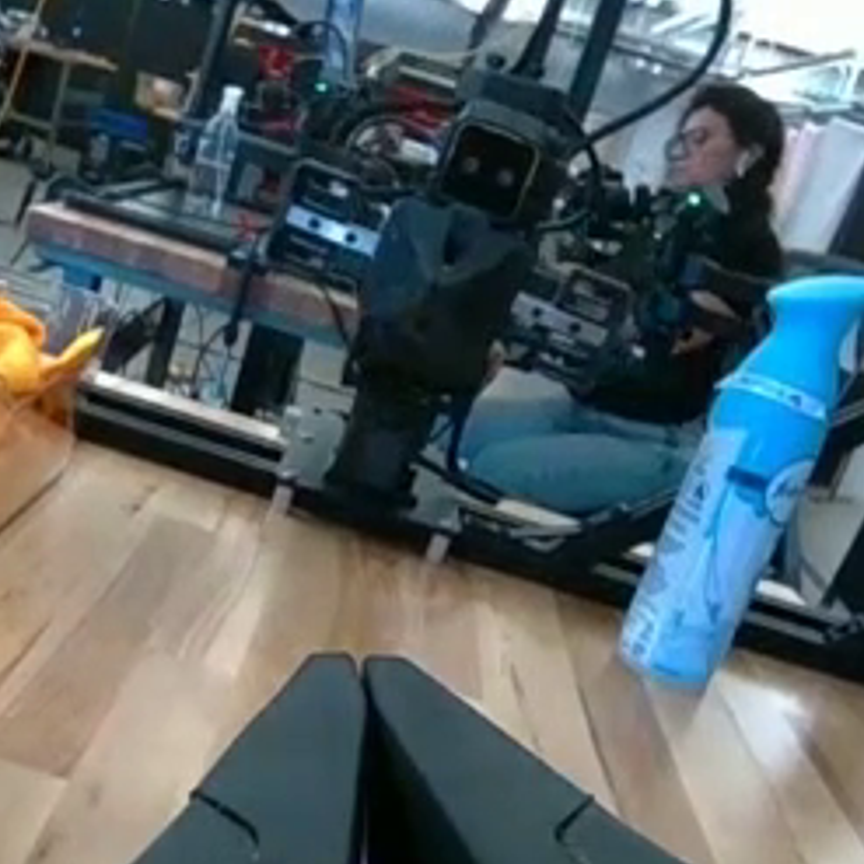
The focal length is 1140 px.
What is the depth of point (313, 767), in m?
0.08
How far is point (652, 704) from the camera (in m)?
0.63
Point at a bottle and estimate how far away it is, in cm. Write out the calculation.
Pixel: (743, 484)
Endpoints: (660, 678), (831, 276)
Apparent span = √((831 - 660)² + (678 - 276)²) = 437 px
Actual span ≈ 24.1 cm
Depth = focal length · actual span / apparent span = 1140 · 24.1 / 437 = 62.9 cm
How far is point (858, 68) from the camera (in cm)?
401.6
